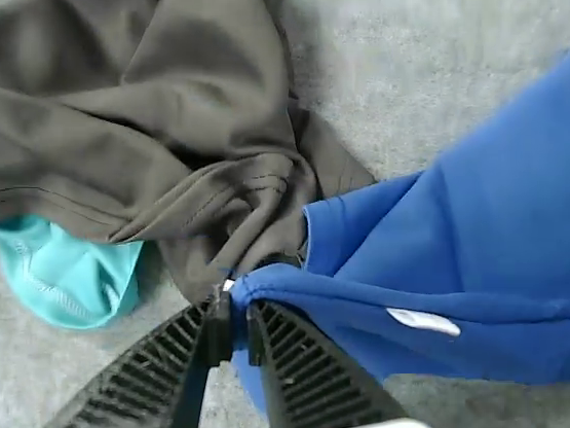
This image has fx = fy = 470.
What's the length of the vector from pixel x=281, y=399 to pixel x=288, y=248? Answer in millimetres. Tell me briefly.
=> Just about 128 mm.
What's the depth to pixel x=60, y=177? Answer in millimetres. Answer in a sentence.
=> It's 235 mm away.
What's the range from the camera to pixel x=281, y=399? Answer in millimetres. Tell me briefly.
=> About 91 mm.
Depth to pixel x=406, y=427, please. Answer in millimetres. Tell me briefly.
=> Estimated at 78 mm.
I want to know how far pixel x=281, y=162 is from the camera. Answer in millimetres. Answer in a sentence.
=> Pixel x=281, y=162 sits about 235 mm away.
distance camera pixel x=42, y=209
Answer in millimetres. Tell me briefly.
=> Roughly 244 mm.
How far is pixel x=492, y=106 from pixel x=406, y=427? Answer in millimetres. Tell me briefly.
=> Best guess: 212 mm.
